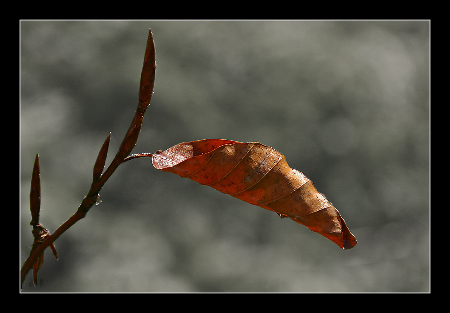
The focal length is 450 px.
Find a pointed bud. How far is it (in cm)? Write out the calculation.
Position in the image: (35, 192)
Edges: (34, 224), (37, 153)
Span in pixels = √((37 - 34)² + (224 - 153)²) = 71 px
Real span ≈ 2.1 cm
Depth = focal length · real span / span in pixels = 450 · 2.1 / 71 = 13.3 cm
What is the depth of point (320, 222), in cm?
13.2
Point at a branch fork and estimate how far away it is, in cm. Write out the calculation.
Position in the image: (97, 173)
Edges: (20, 286), (153, 40)
Span in pixels = √((153 - 20)² + (286 - 40)²) = 280 px
Real span ≈ 8.0 cm
Depth = focal length · real span / span in pixels = 450 · 8.0 / 280 = 12.9 cm
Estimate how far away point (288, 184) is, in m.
0.134
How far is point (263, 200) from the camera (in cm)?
13.4
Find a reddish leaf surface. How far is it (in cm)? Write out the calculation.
Position in the image: (257, 183)
Edges: (157, 152), (355, 239)
Span in pixels = √((355 - 157)² + (239 - 152)²) = 216 px
Real span ≈ 6.3 cm
Depth = focal length · real span / span in pixels = 450 · 6.3 / 216 = 13.1 cm
